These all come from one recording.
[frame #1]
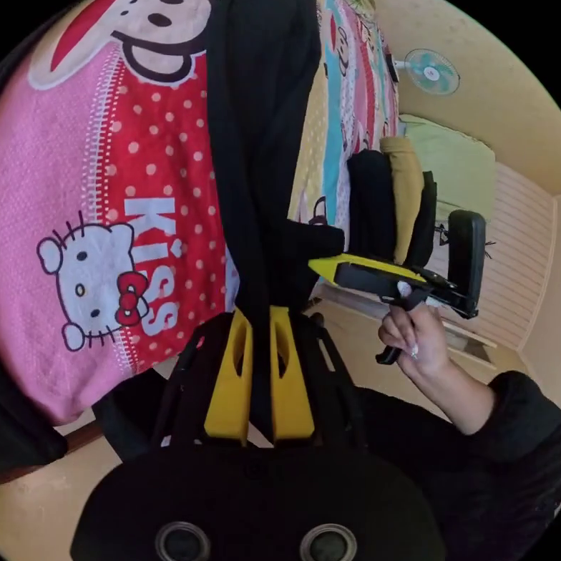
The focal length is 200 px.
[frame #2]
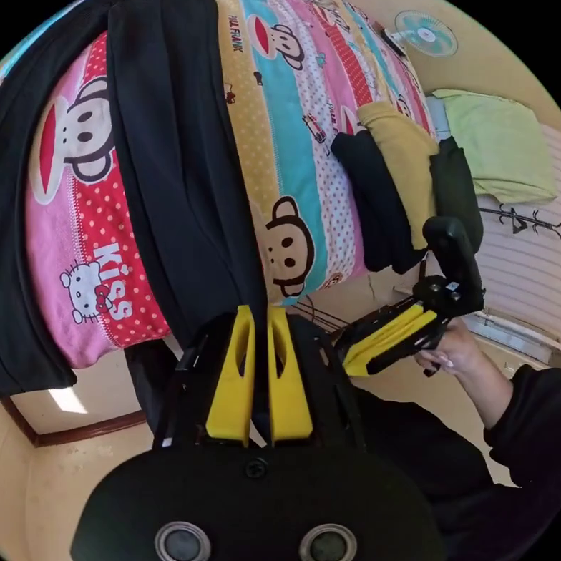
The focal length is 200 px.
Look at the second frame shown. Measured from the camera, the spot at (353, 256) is 44.0 cm away.
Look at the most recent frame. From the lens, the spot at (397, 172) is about 30.4 cm away.
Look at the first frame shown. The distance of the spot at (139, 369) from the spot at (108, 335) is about 5.3 cm.
